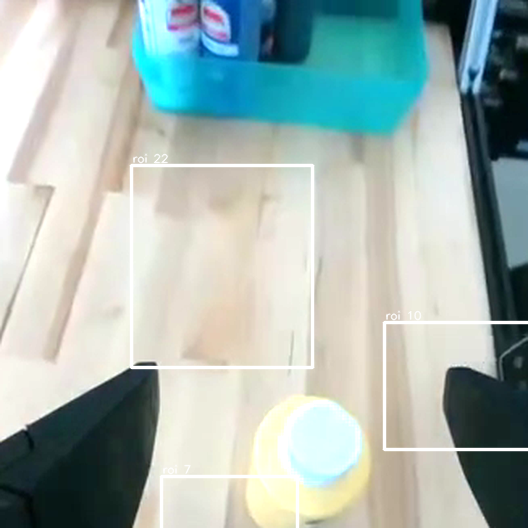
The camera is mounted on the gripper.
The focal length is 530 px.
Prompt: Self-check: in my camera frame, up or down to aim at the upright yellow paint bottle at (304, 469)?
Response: Down

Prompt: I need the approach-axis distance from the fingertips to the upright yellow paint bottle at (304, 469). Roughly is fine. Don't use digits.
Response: Six centimetres

